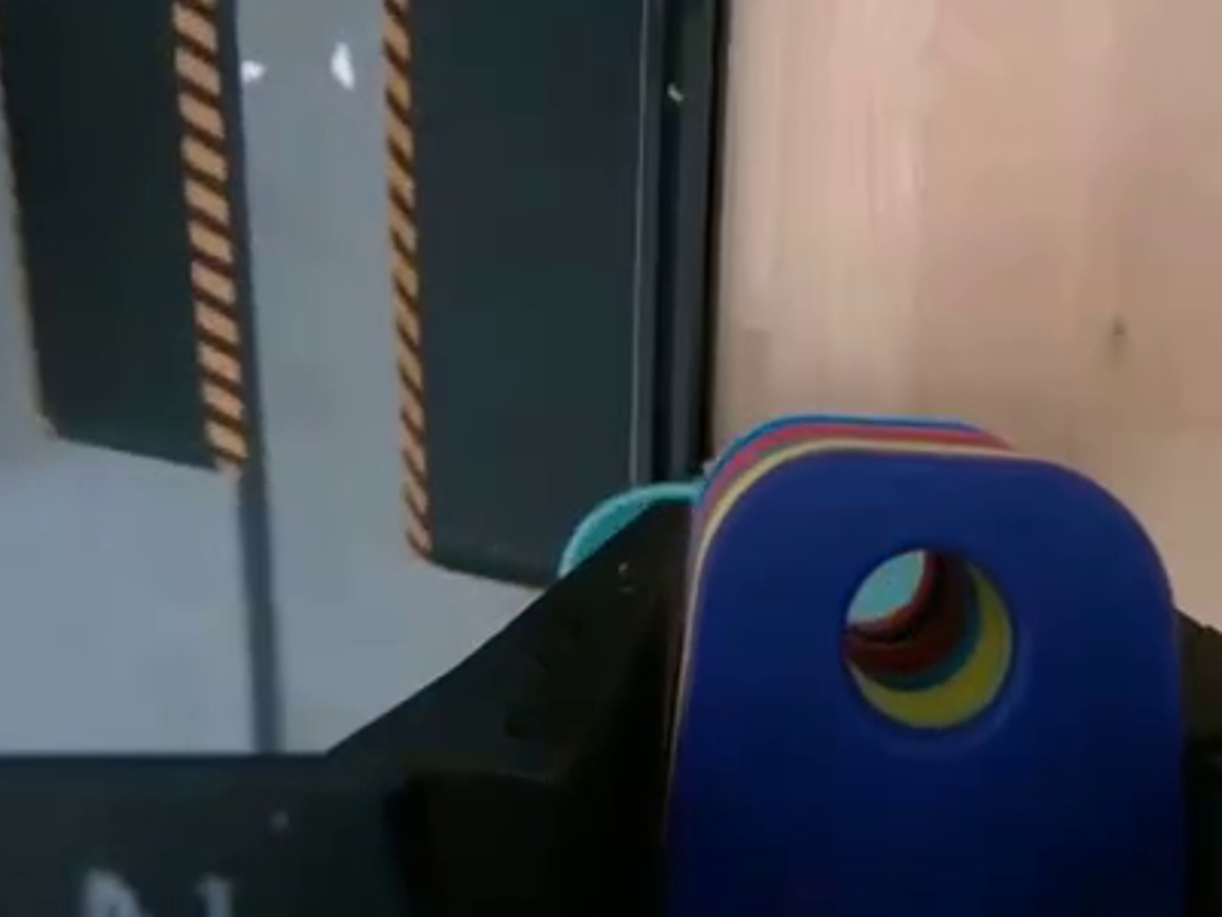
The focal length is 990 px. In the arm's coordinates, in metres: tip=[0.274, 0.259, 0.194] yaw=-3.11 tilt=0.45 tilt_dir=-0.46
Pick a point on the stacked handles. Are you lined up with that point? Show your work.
Stacked handles: at (772, 647)
Going straight down, the gripper lands at: (1052, 357)
Gap right in the image ≈ 0.010 m (measured parallel to the ground, though from here the point appears left of the landing spot)
Gap up in the image ≈ 0.008 m (measured parallel to the ground, though from here the point appears below the landing spot)
Image right, in the arm's axes = (cos(yaw), sin(yaw)) = (cos(-3.11), sin(-3.11)) = (-1.000, -0.032)
Image up, in the arm's axes = (-sin(yaw), cos(yaw)) = (0.032, -1.000)
Move = gap right * image right + gap up * image up = 0.010 * (-1.000, -0.032) + 0.008 * (0.032, -1.000) = (-0.010, -0.008) m
Goal = tip + move = (0.274, 0.259) + (-0.010, -0.008) = (0.264, 0.251) m
Distance to move = sqrt((-0.010)^2 + (-0.008)^2) = 0.013 m
Lined up (within 0.02 m)? 0.013 < 0.02, so yes
